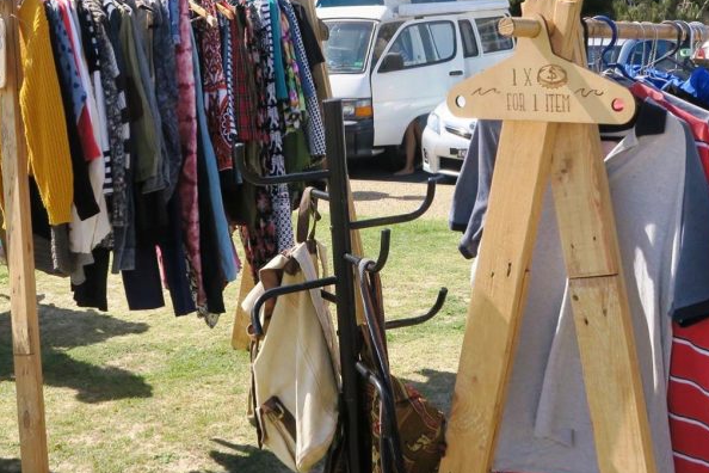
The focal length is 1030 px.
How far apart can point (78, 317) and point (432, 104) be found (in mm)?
6816

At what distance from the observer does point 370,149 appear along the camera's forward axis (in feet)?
39.8

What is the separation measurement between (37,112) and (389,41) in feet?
29.8

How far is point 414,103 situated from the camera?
40.5ft

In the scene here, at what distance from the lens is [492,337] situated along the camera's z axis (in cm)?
264

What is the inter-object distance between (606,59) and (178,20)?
1709 mm

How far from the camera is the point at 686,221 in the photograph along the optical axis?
2483 mm

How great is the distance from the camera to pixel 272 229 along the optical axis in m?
4.44

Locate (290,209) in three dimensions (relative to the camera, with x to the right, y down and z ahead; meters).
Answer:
(-0.28, -0.12, 4.49)

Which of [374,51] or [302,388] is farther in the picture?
[374,51]

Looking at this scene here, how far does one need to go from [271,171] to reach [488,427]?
6.68ft

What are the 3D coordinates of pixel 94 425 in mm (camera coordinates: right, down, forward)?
(-1185, 862, 4720)

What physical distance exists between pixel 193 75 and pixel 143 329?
2657 mm

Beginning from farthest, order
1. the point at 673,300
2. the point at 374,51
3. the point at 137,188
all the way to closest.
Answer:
1. the point at 374,51
2. the point at 137,188
3. the point at 673,300

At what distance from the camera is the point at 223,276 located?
4.15 metres

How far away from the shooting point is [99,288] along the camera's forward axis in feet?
13.5

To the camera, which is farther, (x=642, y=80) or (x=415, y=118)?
(x=415, y=118)

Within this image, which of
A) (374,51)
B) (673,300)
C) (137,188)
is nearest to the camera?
(673,300)

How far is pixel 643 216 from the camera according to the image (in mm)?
2612

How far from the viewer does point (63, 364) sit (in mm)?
5592

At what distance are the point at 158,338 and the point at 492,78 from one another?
393 centimetres

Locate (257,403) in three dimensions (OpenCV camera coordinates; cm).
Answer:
(-26, 45, 280)
